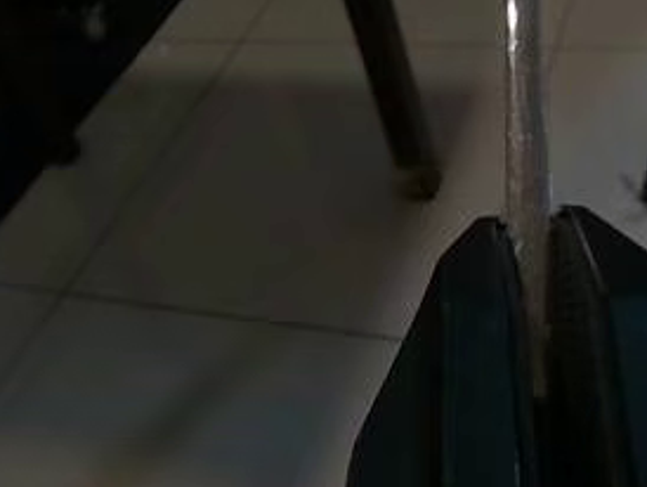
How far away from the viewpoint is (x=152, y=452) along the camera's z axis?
1039 mm

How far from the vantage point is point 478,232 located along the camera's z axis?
0.098 metres

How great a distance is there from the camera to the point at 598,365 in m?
0.078

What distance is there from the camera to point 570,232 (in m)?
0.095

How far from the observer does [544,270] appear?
0.321ft

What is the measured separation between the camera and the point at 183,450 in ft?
3.377

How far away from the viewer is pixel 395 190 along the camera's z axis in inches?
47.45

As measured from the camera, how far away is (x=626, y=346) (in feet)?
0.255
